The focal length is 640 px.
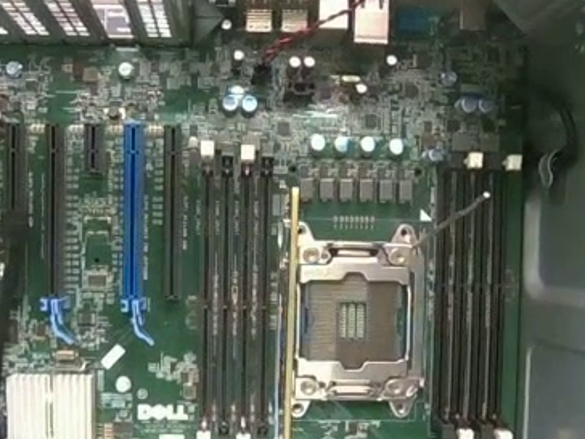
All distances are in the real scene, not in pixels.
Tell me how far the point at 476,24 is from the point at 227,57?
0.126 metres

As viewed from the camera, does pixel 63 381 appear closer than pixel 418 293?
Yes

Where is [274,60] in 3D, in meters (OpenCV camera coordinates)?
(-0.010, -0.083, 0.342)

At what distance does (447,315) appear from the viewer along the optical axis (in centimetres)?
34.2

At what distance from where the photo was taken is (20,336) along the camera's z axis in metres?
0.320

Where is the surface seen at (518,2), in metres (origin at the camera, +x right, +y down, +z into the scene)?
(0.097, -0.093, 0.290)

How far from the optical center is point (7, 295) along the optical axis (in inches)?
12.18

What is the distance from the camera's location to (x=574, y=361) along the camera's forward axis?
300 mm

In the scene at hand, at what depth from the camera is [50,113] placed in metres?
0.328

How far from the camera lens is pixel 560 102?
32.2cm

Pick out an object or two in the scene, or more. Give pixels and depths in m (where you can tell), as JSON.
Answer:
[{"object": "ram", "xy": [290, 349]}, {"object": "empty socket", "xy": [352, 319], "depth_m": 0.336}]

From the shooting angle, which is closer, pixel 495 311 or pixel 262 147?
pixel 262 147

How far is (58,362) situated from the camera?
32.1 centimetres

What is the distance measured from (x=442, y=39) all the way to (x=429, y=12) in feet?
0.060

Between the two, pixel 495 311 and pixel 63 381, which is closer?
pixel 63 381

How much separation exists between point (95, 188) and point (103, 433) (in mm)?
130

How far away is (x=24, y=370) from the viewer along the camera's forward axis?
31.9cm

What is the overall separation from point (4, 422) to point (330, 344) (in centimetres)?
17.8
